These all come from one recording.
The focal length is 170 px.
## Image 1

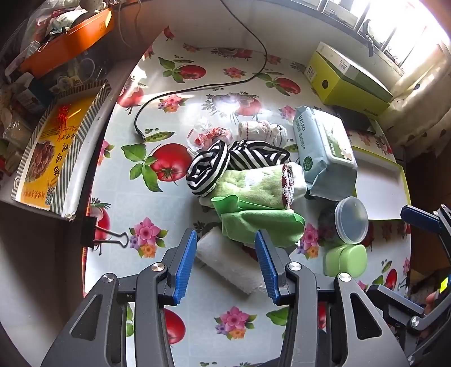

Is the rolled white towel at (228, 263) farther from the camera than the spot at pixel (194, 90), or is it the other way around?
the spot at pixel (194, 90)

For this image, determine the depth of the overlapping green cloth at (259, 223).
0.181 m

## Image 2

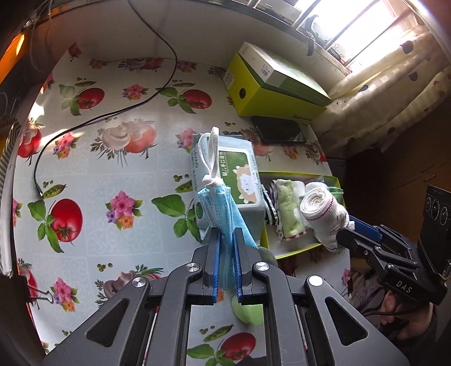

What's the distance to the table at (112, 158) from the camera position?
0.240 m

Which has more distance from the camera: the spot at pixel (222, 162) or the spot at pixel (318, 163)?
the spot at pixel (318, 163)

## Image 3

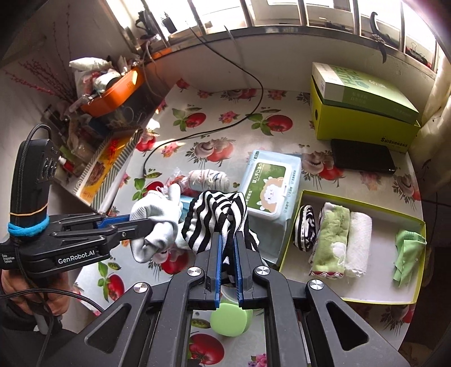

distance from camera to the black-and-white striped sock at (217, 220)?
0.126 m

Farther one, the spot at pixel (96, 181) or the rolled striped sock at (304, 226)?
the spot at pixel (96, 181)

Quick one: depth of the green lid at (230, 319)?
0.179 m

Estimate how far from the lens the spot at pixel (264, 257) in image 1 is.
0.095 m

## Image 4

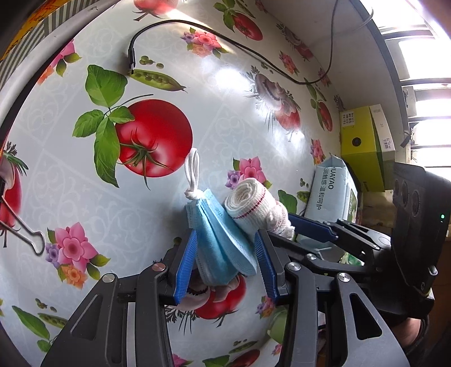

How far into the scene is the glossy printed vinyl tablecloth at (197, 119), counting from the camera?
0.150 m

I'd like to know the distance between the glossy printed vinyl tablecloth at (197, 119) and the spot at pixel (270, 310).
0.271 m

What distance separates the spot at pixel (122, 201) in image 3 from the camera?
0.418 m

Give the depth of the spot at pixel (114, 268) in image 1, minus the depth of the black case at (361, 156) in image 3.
-0.082 m

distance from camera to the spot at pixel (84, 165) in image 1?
0.254 m

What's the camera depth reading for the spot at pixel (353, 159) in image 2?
0.838 m

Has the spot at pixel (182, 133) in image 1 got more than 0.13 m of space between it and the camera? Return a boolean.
true

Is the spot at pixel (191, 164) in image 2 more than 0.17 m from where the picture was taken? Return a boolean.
true

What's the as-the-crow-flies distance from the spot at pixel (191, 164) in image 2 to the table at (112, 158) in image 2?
0.135 m

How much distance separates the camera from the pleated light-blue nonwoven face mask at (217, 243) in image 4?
0.127 m

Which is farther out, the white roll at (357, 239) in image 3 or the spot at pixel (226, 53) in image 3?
the spot at pixel (226, 53) in image 3

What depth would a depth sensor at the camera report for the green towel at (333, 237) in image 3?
0.209 m

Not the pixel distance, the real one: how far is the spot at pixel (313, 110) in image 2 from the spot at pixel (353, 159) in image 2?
0.682 m

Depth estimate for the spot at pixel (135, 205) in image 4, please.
0.122 m

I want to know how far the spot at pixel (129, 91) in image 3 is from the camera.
0.469 m

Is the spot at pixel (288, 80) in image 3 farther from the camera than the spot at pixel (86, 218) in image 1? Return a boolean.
true

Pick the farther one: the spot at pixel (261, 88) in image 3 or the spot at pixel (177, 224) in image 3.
the spot at pixel (261, 88) in image 3

